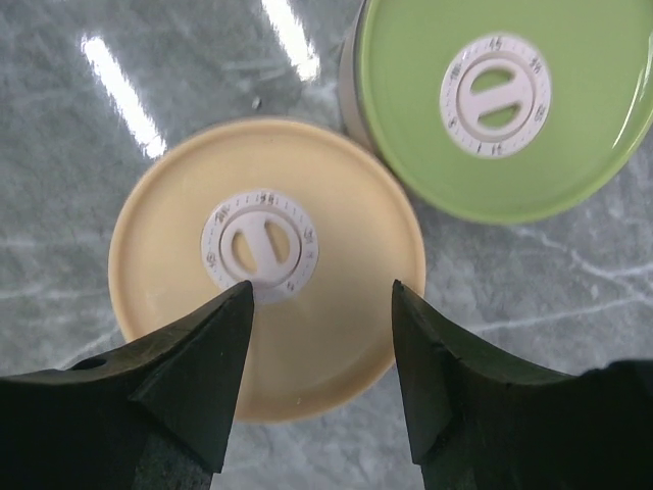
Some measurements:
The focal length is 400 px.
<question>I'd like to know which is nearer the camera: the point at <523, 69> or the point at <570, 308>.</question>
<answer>the point at <523, 69></answer>
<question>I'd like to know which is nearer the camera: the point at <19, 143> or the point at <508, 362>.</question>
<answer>the point at <508, 362></answer>
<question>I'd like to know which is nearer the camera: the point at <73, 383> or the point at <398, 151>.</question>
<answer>the point at <73, 383></answer>
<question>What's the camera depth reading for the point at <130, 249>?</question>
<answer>roughly 0.141 m</answer>
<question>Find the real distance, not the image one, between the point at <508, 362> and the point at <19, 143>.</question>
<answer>roughly 0.233 m</answer>
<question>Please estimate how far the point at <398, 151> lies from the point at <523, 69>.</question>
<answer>roughly 0.055 m</answer>
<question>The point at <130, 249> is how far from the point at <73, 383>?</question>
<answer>roughly 0.097 m</answer>
